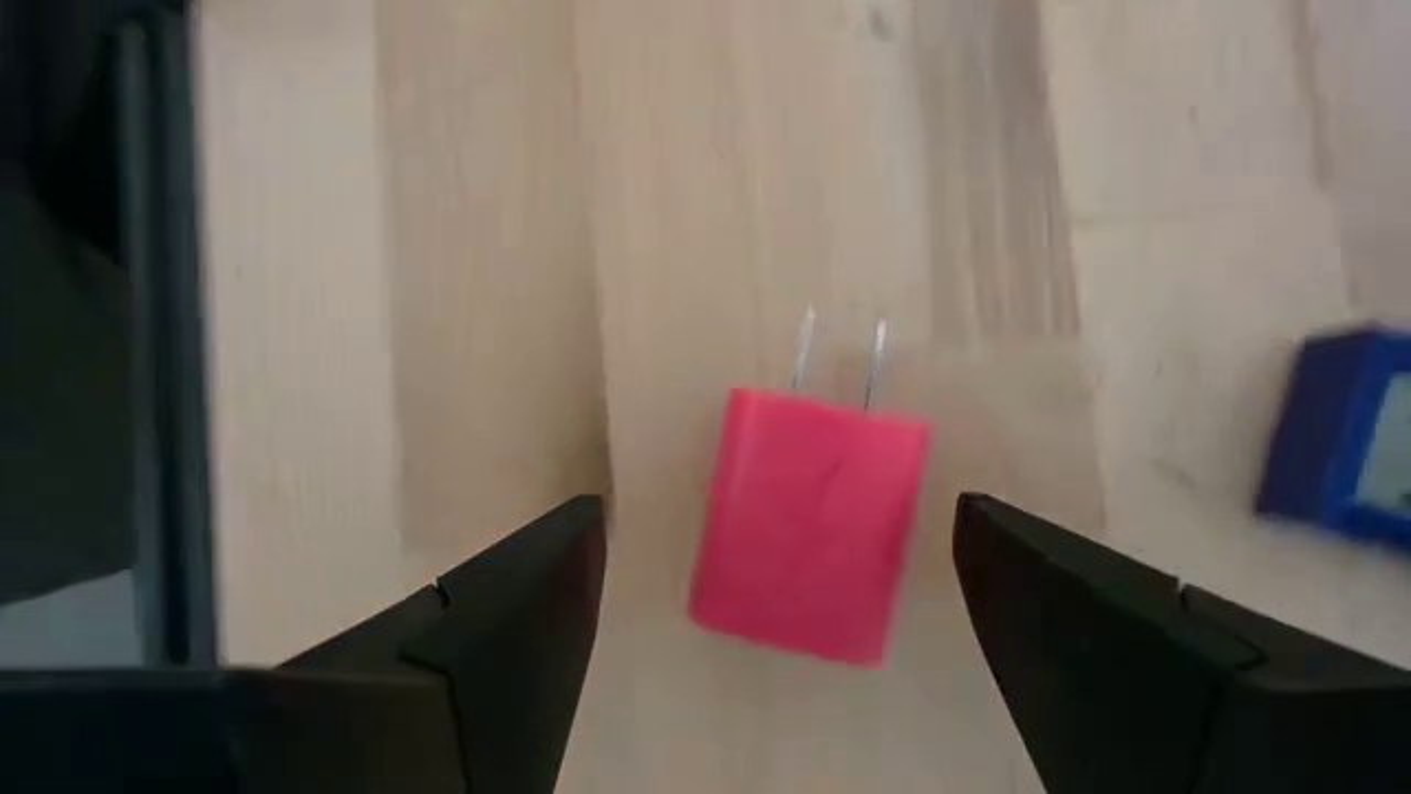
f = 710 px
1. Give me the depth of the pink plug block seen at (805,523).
About 4.2 in.
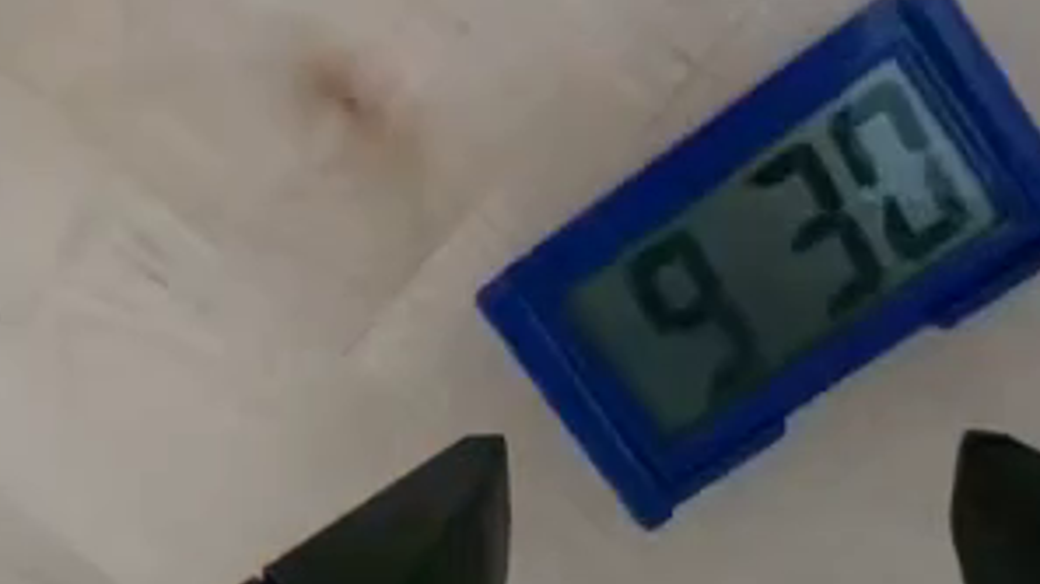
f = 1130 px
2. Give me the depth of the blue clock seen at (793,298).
About 5.6 in.
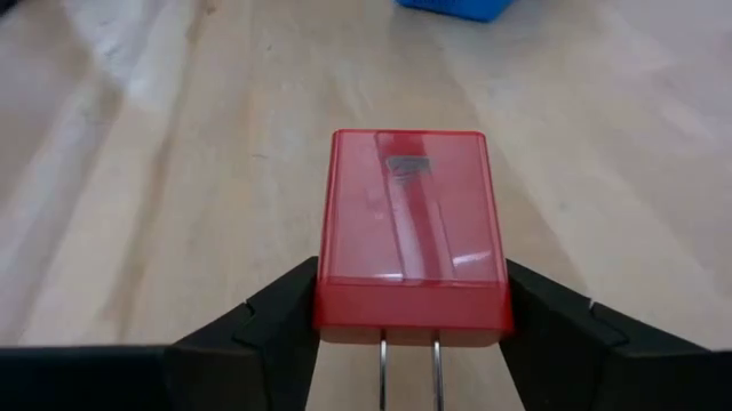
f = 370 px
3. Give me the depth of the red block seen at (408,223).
About 3.6 in.
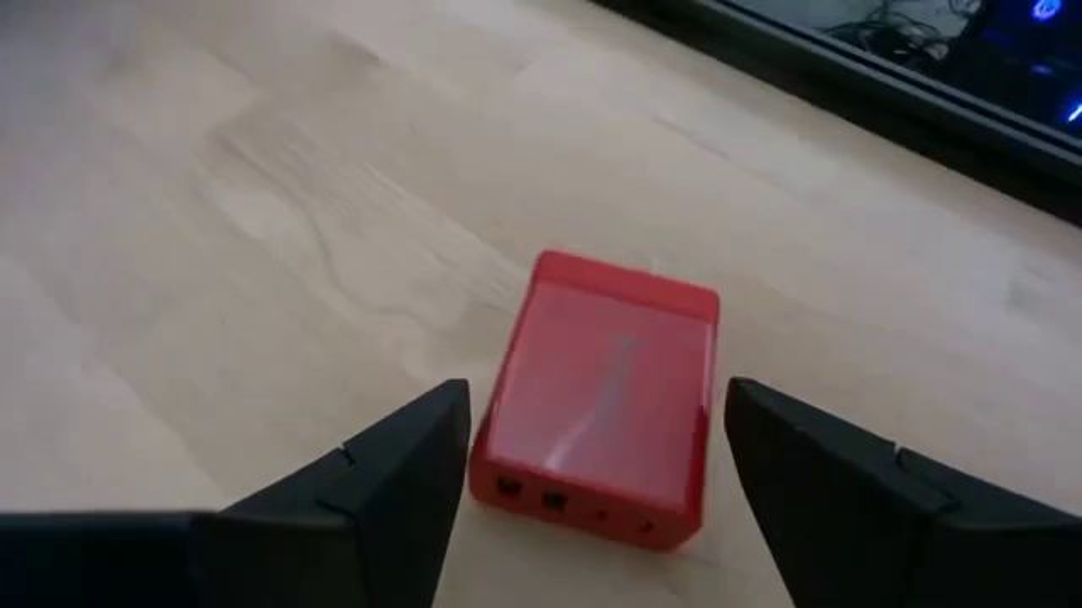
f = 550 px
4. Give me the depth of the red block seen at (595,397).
About 4.3 in.
